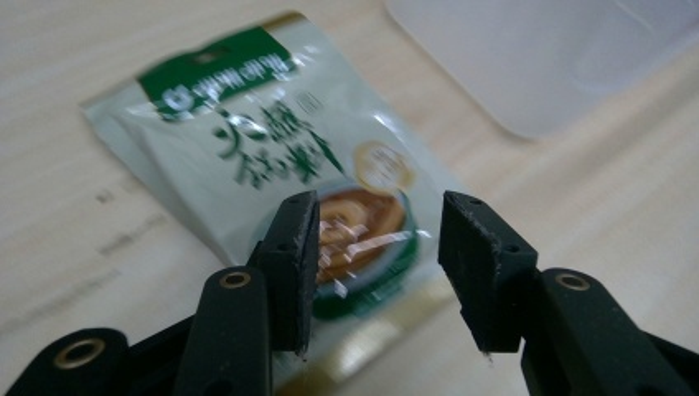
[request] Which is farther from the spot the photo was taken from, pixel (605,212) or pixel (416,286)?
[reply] pixel (605,212)
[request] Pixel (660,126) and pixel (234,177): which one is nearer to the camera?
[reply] Pixel (234,177) is in front.
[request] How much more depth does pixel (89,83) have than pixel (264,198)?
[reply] Close to 3.8 cm.
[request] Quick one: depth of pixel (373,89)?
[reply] I'd say 19.5 cm.
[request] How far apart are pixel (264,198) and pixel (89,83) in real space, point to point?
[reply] The distance is about 12.5 cm.
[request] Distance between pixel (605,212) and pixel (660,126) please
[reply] I get 7.1 cm.
